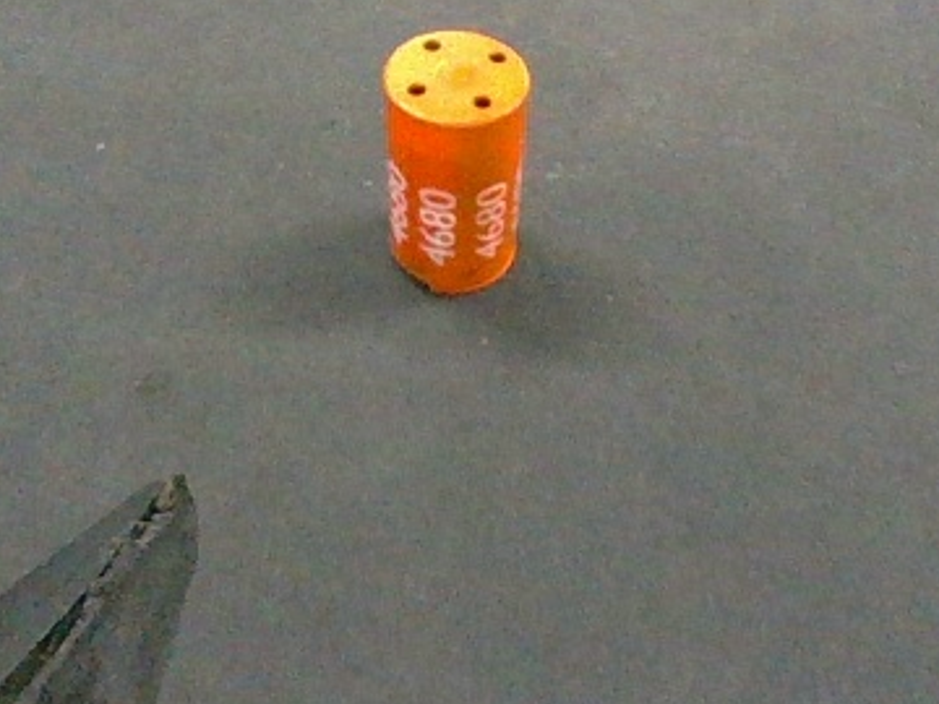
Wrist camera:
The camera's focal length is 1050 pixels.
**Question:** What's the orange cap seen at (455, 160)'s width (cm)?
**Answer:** 4.2 centimetres

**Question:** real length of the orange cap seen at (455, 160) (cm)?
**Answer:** 8.9 centimetres

